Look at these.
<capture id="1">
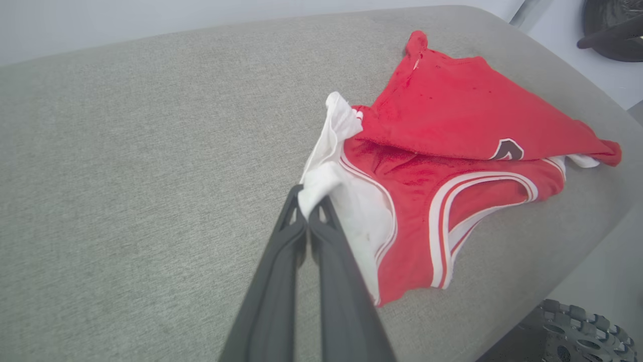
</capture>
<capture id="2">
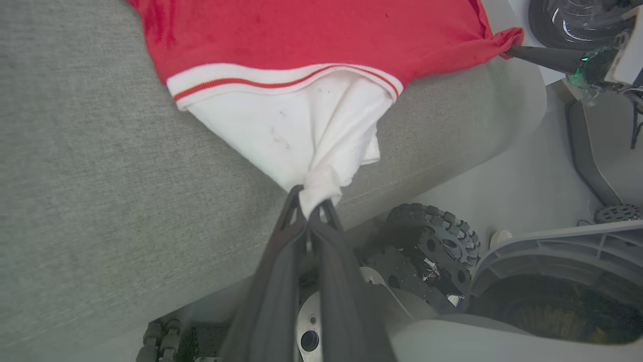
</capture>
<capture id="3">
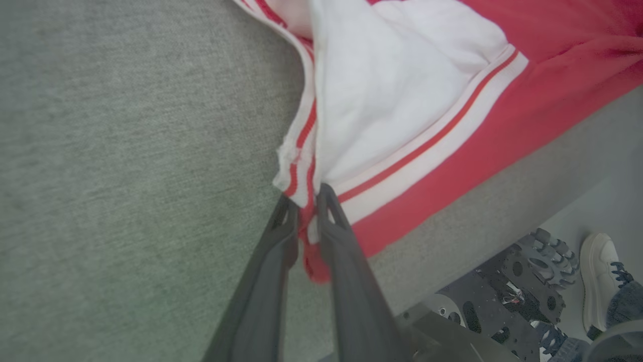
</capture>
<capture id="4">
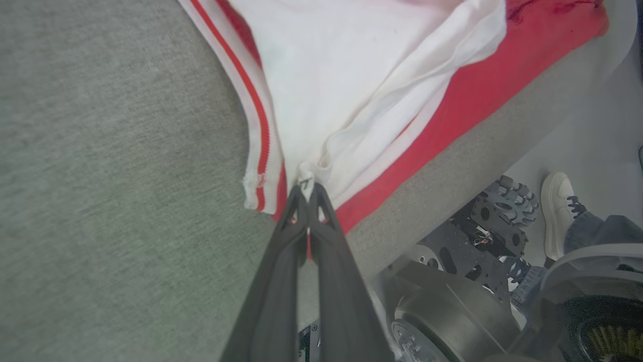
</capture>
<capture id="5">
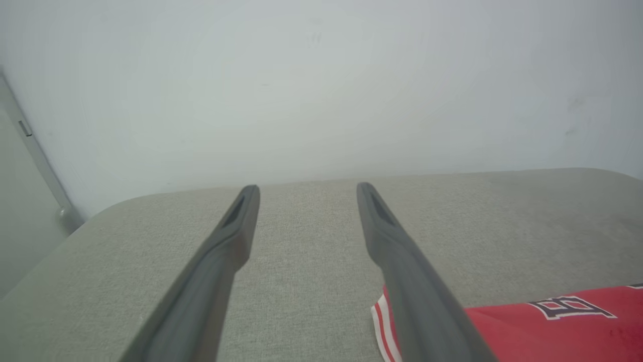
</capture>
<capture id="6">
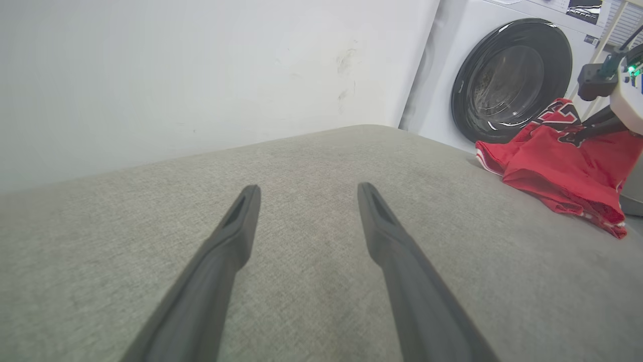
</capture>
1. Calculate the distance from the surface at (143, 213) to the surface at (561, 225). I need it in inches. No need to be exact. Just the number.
17
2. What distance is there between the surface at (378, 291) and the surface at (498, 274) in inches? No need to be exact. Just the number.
4
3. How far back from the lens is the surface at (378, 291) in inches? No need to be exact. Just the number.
6
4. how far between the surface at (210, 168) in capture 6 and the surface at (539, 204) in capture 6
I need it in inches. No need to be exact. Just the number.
16
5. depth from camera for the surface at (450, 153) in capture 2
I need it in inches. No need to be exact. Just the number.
12
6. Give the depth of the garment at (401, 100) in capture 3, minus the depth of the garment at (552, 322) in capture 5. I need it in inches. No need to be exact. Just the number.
-3
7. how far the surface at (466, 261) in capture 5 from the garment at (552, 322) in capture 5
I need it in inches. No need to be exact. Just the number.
4
